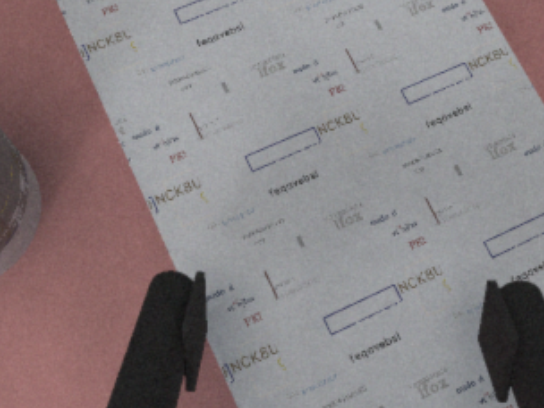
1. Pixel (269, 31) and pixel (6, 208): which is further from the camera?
pixel (269, 31)
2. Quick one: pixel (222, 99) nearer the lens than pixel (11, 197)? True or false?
false
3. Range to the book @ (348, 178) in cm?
21.3 centimeters
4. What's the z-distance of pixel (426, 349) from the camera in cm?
20.1 centimeters
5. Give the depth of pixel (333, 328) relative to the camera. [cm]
20.1 centimeters
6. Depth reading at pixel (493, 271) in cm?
20.8 centimeters
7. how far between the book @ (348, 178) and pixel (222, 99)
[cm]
4.3 centimeters
